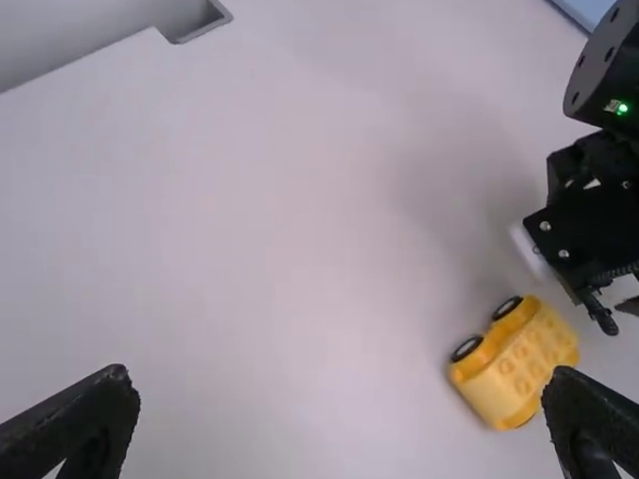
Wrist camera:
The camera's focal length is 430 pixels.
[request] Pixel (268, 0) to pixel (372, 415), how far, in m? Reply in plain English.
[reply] The straight-line distance between pixel (268, 0) and pixel (372, 415) is 0.387 m.
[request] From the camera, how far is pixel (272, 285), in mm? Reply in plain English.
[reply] Pixel (272, 285) has a depth from the camera of 314 mm.
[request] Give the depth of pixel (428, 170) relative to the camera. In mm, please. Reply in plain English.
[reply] The distance between the lens and pixel (428, 170) is 373 mm.
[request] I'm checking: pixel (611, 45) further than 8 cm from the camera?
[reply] Yes
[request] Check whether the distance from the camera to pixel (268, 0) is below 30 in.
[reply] Yes
